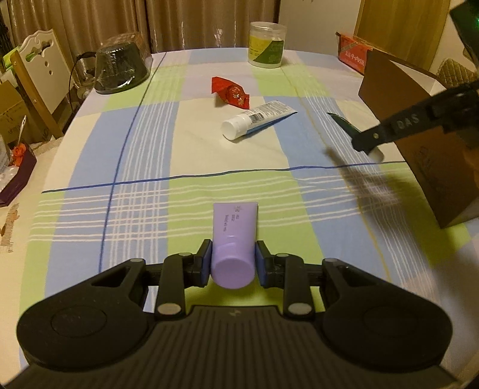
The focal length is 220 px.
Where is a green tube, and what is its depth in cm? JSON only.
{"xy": [343, 123], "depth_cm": 22.2}
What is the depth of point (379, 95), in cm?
33.4
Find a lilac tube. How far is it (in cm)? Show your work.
Location: (234, 239)
Opposite edges: (212, 244), (254, 246)
Apparent size = sqrt((254 - 212)^2 + (246 - 244)^2) = 42 px
Physical size ≈ 2.6 cm
Distance from the camera = focal length * physical size / apparent size = 220 * 2.6 / 42 = 13.6 cm
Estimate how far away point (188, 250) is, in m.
0.199
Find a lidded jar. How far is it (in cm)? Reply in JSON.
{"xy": [266, 45], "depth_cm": 39.9}
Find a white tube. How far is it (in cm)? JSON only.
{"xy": [256, 118], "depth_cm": 28.9}
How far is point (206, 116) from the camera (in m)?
0.322
